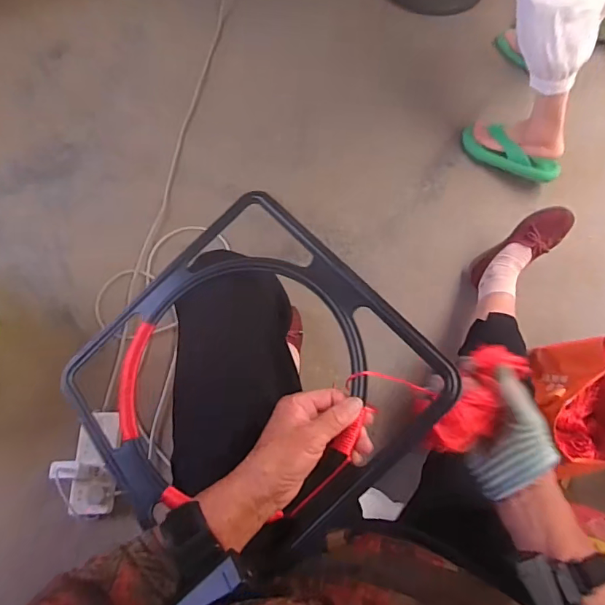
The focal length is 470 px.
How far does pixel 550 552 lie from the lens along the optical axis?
42.9 centimetres

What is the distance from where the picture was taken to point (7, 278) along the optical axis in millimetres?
1150

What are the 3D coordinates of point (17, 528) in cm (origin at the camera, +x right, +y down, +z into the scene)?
(-58.7, 46.6, 96.9)

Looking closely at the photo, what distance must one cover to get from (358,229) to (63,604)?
998 mm

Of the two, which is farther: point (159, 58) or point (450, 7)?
point (450, 7)

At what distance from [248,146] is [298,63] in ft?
1.143

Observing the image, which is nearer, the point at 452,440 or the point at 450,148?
the point at 452,440

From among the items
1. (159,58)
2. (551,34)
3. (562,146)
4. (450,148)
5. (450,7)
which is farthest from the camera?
(450,7)

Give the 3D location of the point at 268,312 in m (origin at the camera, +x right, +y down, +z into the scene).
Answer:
(-0.044, 0.013, 0.616)

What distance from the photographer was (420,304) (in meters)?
1.096

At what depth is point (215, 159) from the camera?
4.203 feet

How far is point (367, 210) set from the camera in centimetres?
124.0

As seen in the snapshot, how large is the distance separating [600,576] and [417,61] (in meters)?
1.421

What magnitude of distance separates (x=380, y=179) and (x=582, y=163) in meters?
0.513

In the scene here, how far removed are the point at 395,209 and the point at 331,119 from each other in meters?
0.340

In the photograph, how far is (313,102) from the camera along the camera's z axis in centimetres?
136.8

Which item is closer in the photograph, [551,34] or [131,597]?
[131,597]

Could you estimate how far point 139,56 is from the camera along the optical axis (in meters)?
1.477

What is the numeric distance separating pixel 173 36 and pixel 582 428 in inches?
60.87

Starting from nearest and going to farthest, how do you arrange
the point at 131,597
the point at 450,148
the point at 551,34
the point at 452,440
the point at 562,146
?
the point at 131,597 → the point at 452,440 → the point at 551,34 → the point at 562,146 → the point at 450,148

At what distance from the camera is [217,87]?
1.382 meters

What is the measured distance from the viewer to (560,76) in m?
1.047

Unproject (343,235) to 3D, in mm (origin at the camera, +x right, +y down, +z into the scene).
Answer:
(105, -169, 1194)
